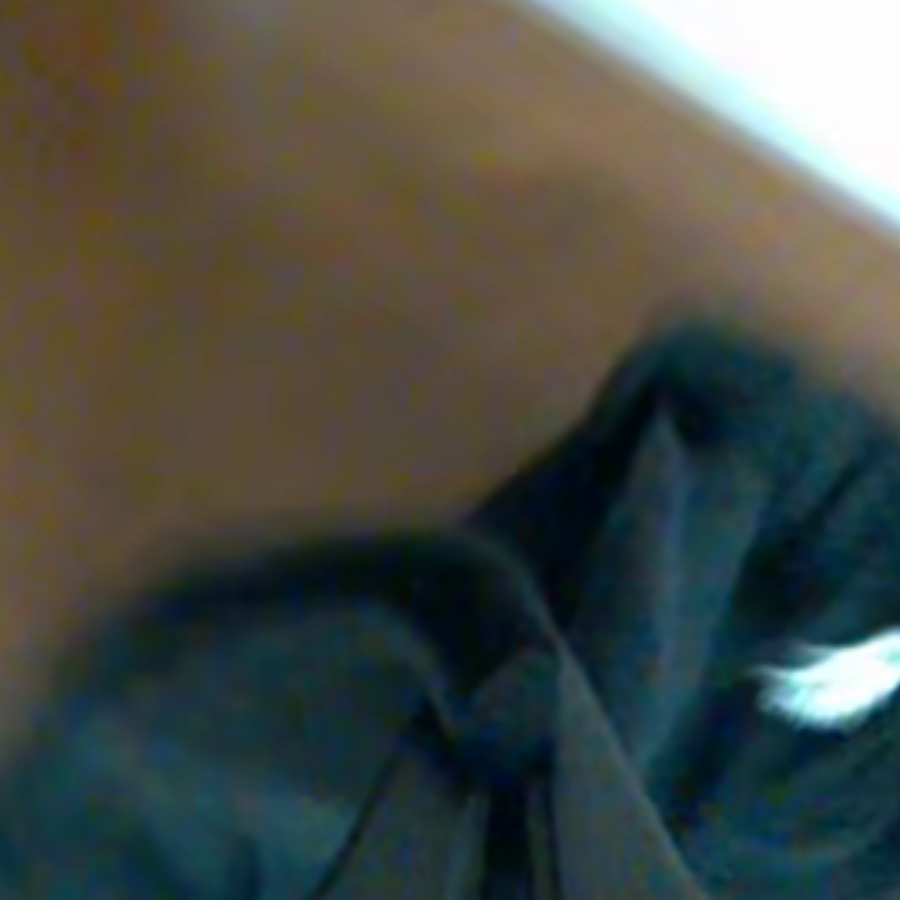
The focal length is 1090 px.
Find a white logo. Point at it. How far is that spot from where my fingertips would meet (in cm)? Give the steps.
Where the fingertips would meet: at (509, 714), depth ≈ 9.5 cm
White logo: at (827, 693), depth ≈ 31.2 cm
Ahead = object depth − fingertip depth = 31.2 − 9.5 = 21.7 cm
Right of the fingertips ≈ 8.9 cm
Down from the fingertips ≈ 7.1 cm
Total distance = √(ahead² + right² + down²) = √(21.7² + 8.9² + 7.1²) = 24.5 cm
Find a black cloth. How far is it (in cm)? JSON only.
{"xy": [676, 700], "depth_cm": 30.9}
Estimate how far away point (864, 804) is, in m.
0.303
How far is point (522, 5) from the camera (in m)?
0.409
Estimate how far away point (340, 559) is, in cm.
31.9
